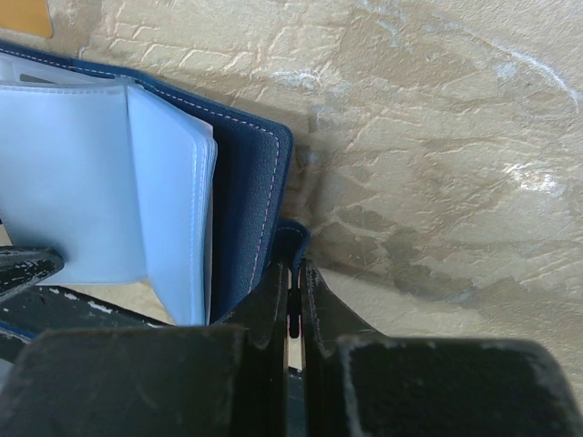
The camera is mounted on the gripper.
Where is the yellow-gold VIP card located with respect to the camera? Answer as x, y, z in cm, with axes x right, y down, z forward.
(-10.7, -8.2, 14.1)

